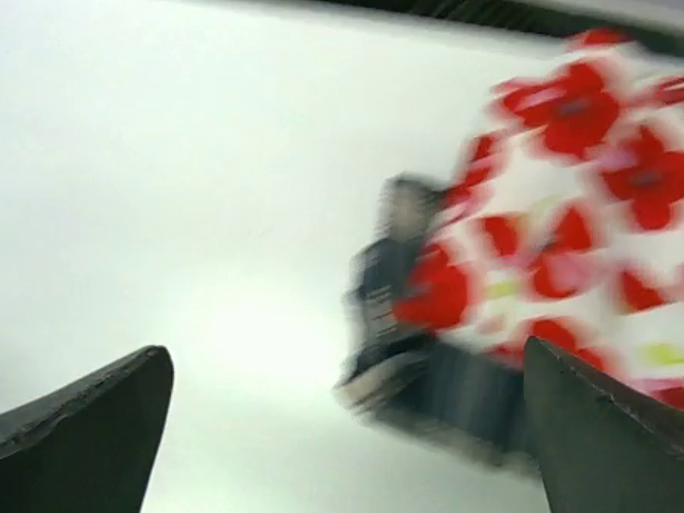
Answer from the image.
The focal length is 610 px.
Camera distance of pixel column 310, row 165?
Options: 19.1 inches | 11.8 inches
19.1 inches

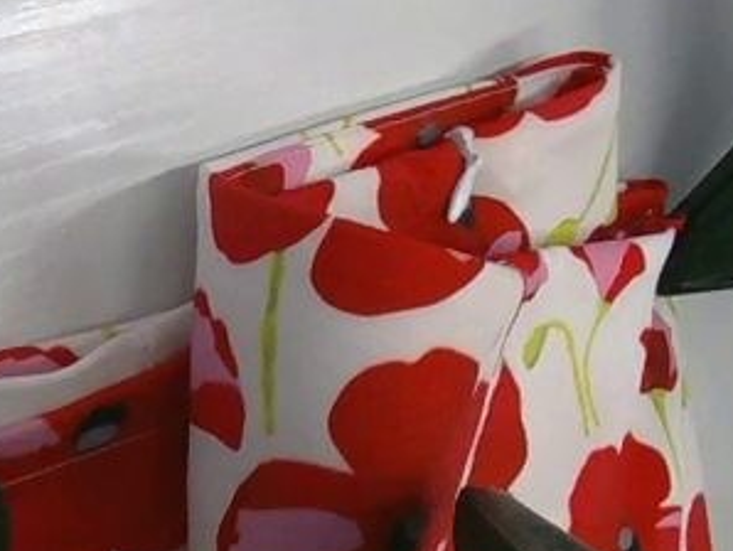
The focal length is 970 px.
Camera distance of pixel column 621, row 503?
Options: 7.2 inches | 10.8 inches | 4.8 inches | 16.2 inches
10.8 inches

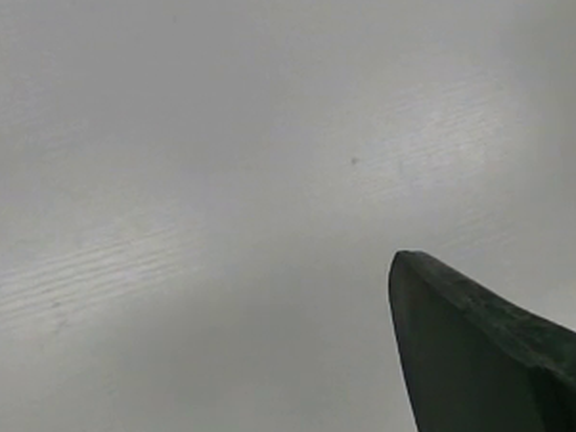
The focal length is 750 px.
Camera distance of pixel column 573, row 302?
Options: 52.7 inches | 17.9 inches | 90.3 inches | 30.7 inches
17.9 inches

